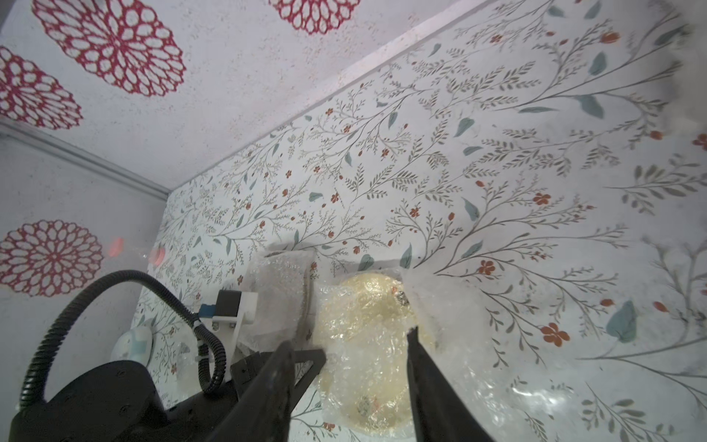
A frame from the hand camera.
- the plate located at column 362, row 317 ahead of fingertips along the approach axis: 0.157 m
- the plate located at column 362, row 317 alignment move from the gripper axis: 0.013 m right / 0.150 m down
